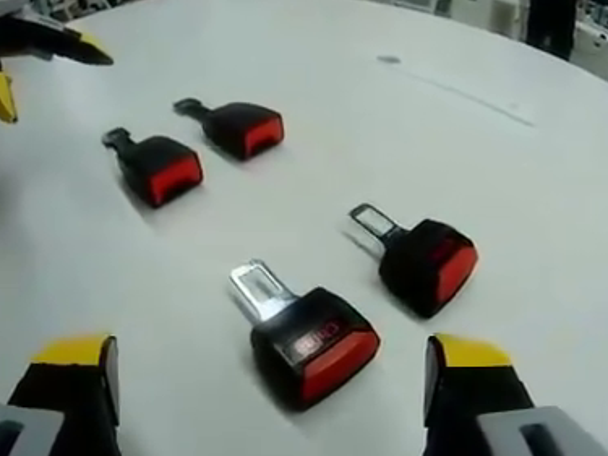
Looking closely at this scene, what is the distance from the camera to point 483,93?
423 mm

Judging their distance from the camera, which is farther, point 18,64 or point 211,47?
point 18,64

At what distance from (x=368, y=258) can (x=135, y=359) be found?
14.9 cm

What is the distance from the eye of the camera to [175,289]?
0.192 meters

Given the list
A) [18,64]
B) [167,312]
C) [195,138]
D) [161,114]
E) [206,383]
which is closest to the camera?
[206,383]

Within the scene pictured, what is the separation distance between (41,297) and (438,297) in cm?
24.4

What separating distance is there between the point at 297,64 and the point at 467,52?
1.272ft

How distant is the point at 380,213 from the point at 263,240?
0.081 m

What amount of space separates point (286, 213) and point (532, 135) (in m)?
0.326

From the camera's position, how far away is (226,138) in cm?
28.2

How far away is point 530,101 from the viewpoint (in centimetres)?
42.1

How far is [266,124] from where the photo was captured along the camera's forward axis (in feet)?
0.940

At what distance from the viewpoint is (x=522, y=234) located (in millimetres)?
227

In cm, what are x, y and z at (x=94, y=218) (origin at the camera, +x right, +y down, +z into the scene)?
(-16.2, -0.5, 23.3)

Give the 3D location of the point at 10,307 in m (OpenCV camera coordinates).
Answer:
(-0.195, 0.061, 0.166)

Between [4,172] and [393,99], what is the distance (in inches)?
18.76

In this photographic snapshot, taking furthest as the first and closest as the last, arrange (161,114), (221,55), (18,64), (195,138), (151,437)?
1. (18,64)
2. (221,55)
3. (161,114)
4. (195,138)
5. (151,437)

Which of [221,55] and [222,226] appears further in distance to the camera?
[221,55]

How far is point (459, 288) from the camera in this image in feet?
0.621

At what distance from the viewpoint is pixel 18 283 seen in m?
0.181

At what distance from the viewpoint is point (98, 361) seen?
0.076 metres

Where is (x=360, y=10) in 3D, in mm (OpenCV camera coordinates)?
(188, -631, 861)

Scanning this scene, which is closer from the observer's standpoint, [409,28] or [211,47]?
[211,47]
